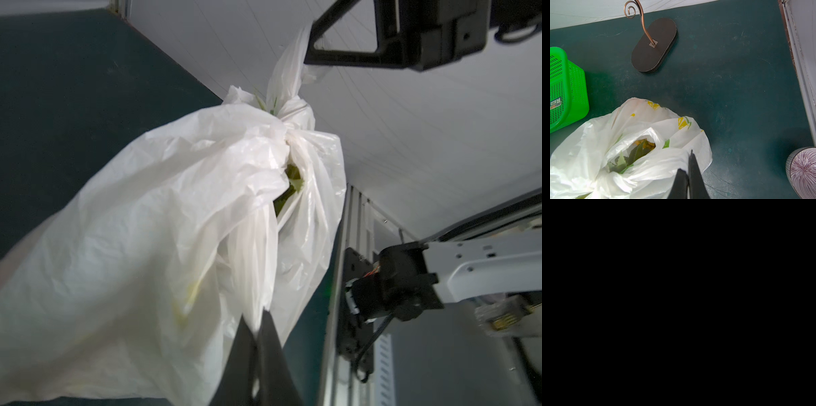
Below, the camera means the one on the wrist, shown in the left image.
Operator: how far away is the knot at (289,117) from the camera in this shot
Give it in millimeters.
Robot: 127 mm
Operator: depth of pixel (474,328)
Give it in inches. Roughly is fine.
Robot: 23 in
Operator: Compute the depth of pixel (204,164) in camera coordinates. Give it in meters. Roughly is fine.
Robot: 0.09 m
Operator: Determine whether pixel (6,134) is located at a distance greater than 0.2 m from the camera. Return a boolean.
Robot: True
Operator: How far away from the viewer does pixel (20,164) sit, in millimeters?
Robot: 255 mm
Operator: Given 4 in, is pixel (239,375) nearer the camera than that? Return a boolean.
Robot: True
